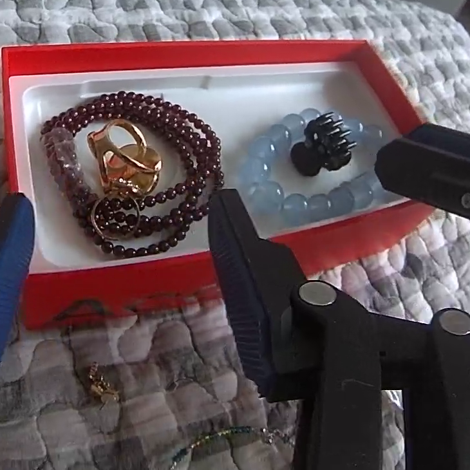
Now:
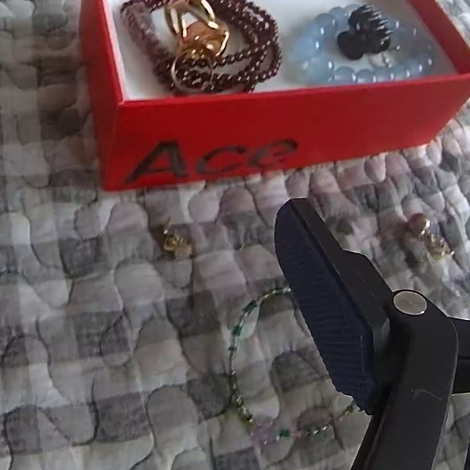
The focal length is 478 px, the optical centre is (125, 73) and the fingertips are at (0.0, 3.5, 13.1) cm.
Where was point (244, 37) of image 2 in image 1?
[182, 160]
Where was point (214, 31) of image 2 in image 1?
[142, 169]
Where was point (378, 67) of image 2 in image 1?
[335, 189]
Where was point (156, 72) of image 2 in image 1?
[76, 215]
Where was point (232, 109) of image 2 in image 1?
[154, 270]
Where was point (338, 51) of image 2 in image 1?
[291, 168]
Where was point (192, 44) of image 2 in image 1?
[116, 186]
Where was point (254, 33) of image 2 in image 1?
[193, 155]
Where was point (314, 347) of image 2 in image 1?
out of view
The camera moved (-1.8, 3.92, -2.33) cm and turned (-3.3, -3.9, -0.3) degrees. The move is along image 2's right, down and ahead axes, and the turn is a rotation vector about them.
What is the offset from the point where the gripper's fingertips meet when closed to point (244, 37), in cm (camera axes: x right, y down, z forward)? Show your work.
In image 1: (182, 160)
Lens distortion: small
Corrected for the turn = (182, 160) rotated by (3.3, 3.9, 0.3) degrees = (214, 133)
Shift in y = 133 - 37 = 96 px
Pixels from centre = 133 - 73 = 60 px
Depth = (focal length * move down - pixels from centre * move ahead) / shift = (478 * 3.92 - 60 * (-2.33)) / 96 = (1873.76 - (-139.8)) / 96 = 2013.56 / 96 = 21.0 cm
Right of the camera = (x - centre x) * depth / focal length = (244 - 125) * 21.0 / 478 = 5.2 cm
Down from the camera = (y - centre y) * depth / focal length = (37 - 73) * 21.0 / 478 = -1.6 cm
From the fingertips = (right, down, depth) - fingertips = (5.2, -1.6, 21.0) - (0.0, 3.5, 13.1) = (5.2, -5.1, 7.9) cm
If I closed now, would that point be between the fingertips? no
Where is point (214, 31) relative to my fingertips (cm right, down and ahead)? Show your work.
In image 1: (142, 169)
Lens distortion: small
Corrected for the turn = (142, 169) rotated by (3.3, 3.9, 0.3) degrees = (174, 141)
Shift in y = 141 - 31 = 110 px
Pixels from centre = 141 - 73 = 68 px
Depth = (focal length * move down - pixels from centre * move ahead) / shift = (478 * 3.92 - 68 * (-2.33)) / 110 = (1873.76 - (-158.44)) / 110 = 2032.2 / 110 = 18.5 cm
Right of the camera = (x - centre x) * depth / focal length = (214 - 125) * 18.5 / 478 = 3.4 cm
Down from the camera = (y - centre y) * depth / focal length = (31 - 73) * 18.5 / 478 = -1.6 cm
From the fingertips = (right, down, depth) - fingertips = (3.4, -1.6, 18.5) - (0.0, 3.5, 13.1) = (3.4, -5.1, 5.4) cm
If I closed now, would that point be between the fingertips? no
